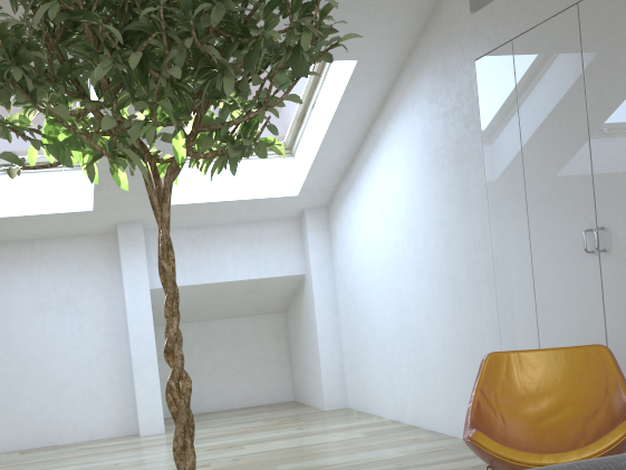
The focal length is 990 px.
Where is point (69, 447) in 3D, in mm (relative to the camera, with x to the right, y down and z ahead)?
(-1904, 1656, 7641)

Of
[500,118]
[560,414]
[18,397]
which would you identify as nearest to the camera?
[560,414]

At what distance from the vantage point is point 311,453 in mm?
6229

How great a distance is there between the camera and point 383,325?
7.41 m

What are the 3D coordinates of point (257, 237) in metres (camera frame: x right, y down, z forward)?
(-0.47, 0.02, 8.42)

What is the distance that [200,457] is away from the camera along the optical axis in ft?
21.4

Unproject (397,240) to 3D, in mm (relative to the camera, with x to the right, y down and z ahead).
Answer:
(599, 43, 7021)

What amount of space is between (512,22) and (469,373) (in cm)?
211

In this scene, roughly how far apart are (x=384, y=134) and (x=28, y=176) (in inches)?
106

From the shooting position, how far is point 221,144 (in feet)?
6.91

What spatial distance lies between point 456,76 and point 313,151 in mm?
1896

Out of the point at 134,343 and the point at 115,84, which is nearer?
the point at 115,84

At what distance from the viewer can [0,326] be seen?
7.79 metres

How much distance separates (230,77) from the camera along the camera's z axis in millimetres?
1899

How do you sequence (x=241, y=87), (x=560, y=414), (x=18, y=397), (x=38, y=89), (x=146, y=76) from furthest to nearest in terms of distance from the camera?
(x=18, y=397), (x=560, y=414), (x=241, y=87), (x=38, y=89), (x=146, y=76)

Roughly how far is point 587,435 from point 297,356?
210 inches

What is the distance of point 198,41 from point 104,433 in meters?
6.57

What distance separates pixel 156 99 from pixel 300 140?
606 centimetres

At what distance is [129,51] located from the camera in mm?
1815

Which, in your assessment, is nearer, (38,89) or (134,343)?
(38,89)

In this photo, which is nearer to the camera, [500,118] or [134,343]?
[500,118]

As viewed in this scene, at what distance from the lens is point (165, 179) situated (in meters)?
2.08

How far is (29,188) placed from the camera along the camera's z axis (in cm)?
756
